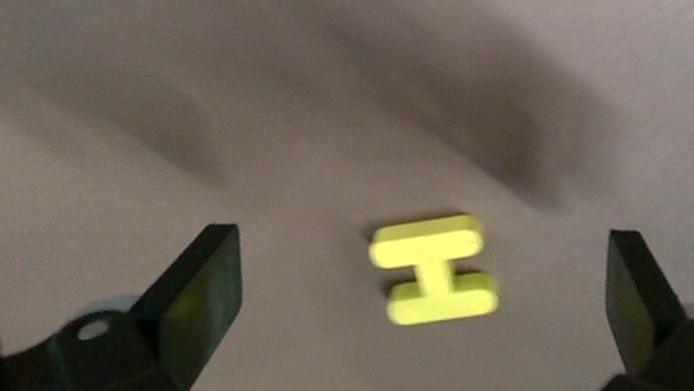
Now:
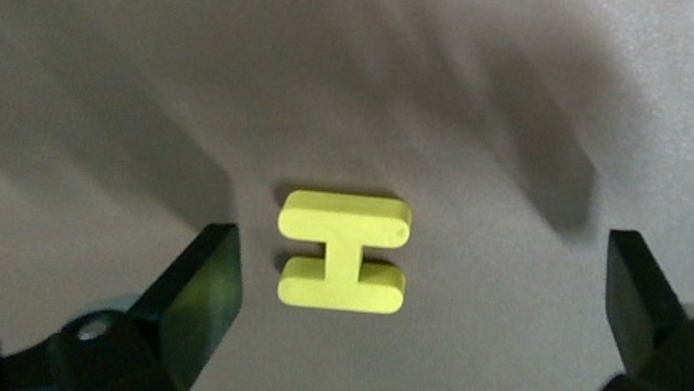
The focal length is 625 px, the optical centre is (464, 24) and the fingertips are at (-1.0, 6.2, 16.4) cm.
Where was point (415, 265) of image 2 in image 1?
[499, 267]
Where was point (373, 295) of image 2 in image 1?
[469, 300]
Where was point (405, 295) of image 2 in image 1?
[499, 294]
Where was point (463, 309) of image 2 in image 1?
[554, 297]
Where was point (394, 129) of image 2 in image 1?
[439, 150]
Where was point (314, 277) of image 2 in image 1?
[416, 296]
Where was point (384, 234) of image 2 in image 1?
[460, 245]
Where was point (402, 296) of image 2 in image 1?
[496, 296]
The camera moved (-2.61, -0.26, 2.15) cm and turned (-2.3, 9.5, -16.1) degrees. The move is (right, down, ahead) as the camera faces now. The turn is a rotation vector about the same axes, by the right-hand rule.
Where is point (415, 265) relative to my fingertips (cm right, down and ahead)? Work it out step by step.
Match in image 1: (499, 267)
Lens distortion: small
Without the rotation = (499, 267) rotated by (2.3, -9.5, 16.1) degrees = (331, 227)
Shift in x = 331 - 415 = -84 px
Pixels from centre = 331 - 464 = -133 px
Depth = (focal length × move right - pixels from centre × move ahead) / shift = (625 × (-2.61) - (-133) × 2.15) / (-84) = (-1631.25 - (-285.95)) / (-84) = -1345.3 / (-84) = 16.0 cm
Right of the camera = (x - centre x) × depth / focal length = (415 - 464) × 16.0 / 625 = -1.3 cm
Down from the camera = (y - centre y) × depth / focal length = (265 - 24) × 16.0 / 625 = 6.2 cm
Offset = (right, down, depth) - fingertips = (-1.3, 6.2, 16.0) - (-1.0, 6.2, 16.4) = (-0.3, 0.0, -0.4) cm
Between the fingers? yes
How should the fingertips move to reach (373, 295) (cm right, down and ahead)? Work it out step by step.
Match in image 1: (469, 300)
Lens distortion: small
Without the rotation = (469, 300) rotated by (2.3, -9.5, 16.1) degrees = (292, 253)
Shift in x = 292 - 373 = -81 px
Pixels from centre = 292 - 464 = -172 px
Depth = (focal length × move right - pixels from centre × move ahead) / shift = (625 × (-2.61) - (-172) × 2.15) / (-81) = (-1631.25 - (-369.8)) / (-81) = -1261.45 / (-81) = 15.6 cm
Right of the camera = (x - centre x) × depth / focal length = (373 - 464) × 15.6 / 625 = -2.3 cm
Down from the camera = (y - centre y) × depth / focal length = (295 - 24) × 15.6 / 625 = 6.8 cm
Offset = (right, down, depth) - fingertips = (-2.3, 6.8, 15.6) - (-1.0, 6.2, 16.4) = (-1.3, 0.6, -0.8) cm
Between the fingers? yes
